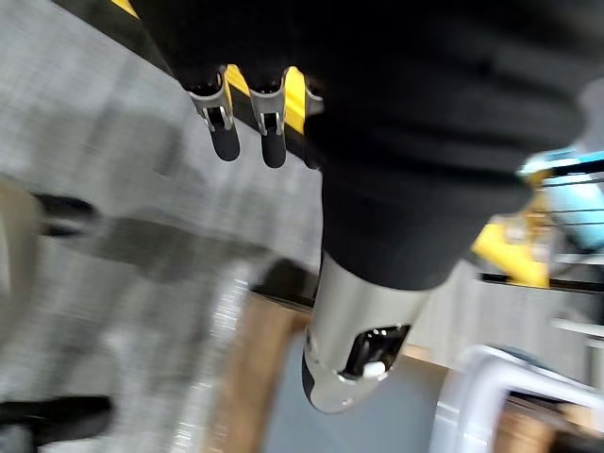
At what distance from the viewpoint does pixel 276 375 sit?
0.531m

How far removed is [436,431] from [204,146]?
583 millimetres

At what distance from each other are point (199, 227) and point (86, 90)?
0.295 meters

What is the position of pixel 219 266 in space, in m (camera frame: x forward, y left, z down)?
(0.593, 0.186, 0.067)

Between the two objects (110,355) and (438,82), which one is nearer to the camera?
(438,82)

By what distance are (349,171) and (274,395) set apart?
0.552 metres

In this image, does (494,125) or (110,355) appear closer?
(494,125)

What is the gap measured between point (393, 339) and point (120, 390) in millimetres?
605

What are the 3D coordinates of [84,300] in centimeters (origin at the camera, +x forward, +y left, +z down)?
(48.3, 37.9, 11.2)

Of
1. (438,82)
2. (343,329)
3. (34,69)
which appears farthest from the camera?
(34,69)

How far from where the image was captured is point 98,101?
1.624 feet

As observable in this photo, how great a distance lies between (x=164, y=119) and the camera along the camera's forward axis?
0.547m

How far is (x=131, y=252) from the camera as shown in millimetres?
517

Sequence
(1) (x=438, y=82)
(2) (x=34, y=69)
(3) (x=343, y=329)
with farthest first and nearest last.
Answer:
1. (2) (x=34, y=69)
2. (3) (x=343, y=329)
3. (1) (x=438, y=82)

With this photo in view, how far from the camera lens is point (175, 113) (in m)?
0.556

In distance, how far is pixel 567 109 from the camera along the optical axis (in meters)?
0.053

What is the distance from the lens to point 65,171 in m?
0.472

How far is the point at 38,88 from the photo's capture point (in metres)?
0.454

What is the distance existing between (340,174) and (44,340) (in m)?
0.608

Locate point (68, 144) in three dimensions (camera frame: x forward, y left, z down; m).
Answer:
(0.474, 0.399, -0.148)

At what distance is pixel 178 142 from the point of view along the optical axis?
55.9 cm

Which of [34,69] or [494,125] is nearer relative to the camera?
[494,125]

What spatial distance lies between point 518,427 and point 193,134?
25.34 inches
